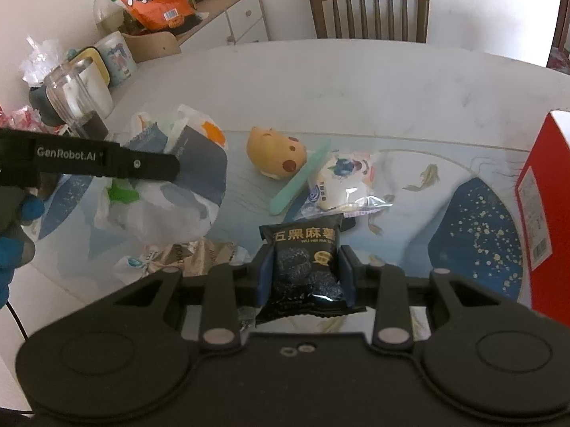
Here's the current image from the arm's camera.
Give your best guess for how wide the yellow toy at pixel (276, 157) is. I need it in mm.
~48 mm

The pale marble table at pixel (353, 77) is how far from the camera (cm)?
~46 cm

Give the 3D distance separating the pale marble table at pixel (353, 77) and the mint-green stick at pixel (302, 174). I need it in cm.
~24 cm

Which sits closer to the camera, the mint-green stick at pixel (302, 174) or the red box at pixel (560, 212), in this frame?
The red box

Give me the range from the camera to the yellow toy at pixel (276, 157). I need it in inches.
~12 in

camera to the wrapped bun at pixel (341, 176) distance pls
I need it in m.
~0.27 m

